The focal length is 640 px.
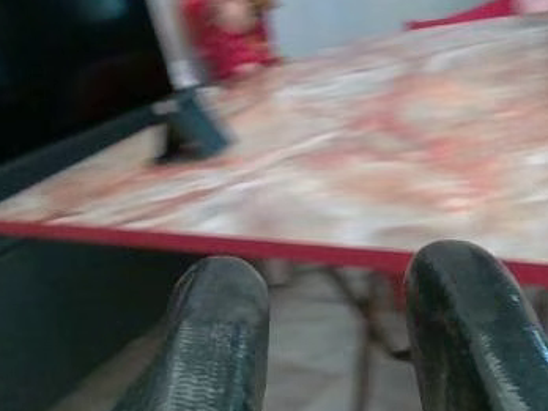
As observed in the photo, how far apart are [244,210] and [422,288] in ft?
1.72

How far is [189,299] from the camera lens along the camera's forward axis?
84mm

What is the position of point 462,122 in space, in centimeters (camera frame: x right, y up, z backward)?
(21.6, 9.5, -73.5)

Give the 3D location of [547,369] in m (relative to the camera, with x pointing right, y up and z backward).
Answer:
(0.028, -0.017, -0.064)

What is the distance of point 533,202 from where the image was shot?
1.600ft

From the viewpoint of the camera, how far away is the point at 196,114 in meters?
0.85

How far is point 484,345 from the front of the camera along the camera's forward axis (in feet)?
0.23

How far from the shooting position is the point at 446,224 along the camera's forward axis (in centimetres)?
48.1

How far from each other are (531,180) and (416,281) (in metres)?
0.47

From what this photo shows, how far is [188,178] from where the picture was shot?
758 mm

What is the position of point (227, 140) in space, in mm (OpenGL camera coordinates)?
(-62, 83, -855)

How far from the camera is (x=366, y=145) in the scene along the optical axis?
730 millimetres

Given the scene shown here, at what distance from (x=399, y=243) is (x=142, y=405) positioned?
1.380ft

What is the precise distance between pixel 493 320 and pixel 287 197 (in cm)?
54.6

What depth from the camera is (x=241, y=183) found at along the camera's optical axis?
2.287 ft

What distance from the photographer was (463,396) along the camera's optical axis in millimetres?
68

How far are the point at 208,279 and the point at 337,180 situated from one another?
547mm
